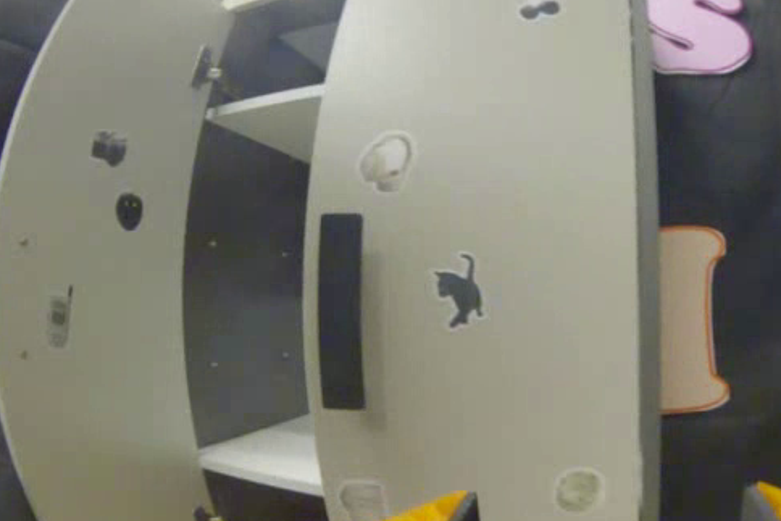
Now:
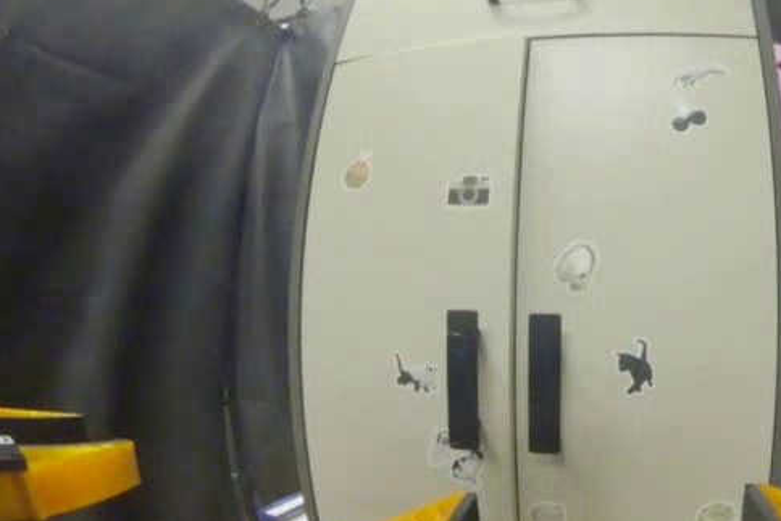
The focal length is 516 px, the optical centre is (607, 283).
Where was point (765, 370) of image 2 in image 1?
[625, 301]
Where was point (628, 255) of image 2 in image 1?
[459, 170]
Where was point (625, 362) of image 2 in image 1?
[446, 283]
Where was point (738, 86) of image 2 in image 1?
out of view
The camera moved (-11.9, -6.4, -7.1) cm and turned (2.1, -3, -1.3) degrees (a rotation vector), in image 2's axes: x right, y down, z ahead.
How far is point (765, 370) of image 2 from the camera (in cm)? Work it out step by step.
In image 1: (625, 301)
Lens distortion: too large to triangulate
Depth by eye ≈ 48.3 cm
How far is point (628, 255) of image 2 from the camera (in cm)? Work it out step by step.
In image 1: (459, 170)
Lens distortion: too large to triangulate
Depth by eye ≈ 49.0 cm
